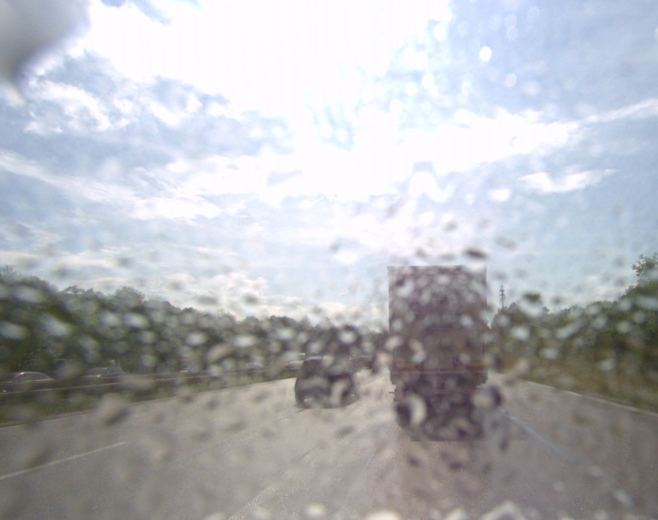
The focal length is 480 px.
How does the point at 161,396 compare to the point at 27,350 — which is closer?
the point at 161,396

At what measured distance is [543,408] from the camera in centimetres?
1188

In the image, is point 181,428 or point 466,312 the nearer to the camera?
point 181,428

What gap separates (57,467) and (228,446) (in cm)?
235

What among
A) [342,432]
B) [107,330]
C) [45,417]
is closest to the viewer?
[342,432]

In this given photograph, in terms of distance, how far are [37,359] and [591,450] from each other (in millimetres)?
58770

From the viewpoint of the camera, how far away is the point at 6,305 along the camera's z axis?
5338cm

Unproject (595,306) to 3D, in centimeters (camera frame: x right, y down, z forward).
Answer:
(2328, 361, 3875)

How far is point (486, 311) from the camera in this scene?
12.0 m

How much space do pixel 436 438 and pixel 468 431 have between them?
95 centimetres

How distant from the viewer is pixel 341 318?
12.5 meters

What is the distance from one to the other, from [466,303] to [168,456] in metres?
7.66

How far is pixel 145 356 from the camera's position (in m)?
72.8

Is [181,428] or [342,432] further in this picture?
[181,428]

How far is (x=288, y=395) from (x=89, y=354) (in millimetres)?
55026

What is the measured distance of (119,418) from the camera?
1319 centimetres

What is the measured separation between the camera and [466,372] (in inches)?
467

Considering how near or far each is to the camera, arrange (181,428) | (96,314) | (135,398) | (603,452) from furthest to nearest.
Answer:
1. (96,314)
2. (135,398)
3. (181,428)
4. (603,452)

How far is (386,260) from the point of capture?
41.1 feet

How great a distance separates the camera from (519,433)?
8.24 metres

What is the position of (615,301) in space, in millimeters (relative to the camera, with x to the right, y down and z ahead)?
(23934, 3073, 36895)

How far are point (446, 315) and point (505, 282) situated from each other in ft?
5.68

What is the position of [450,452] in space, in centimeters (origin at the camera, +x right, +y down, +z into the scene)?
(188, 291, 694)
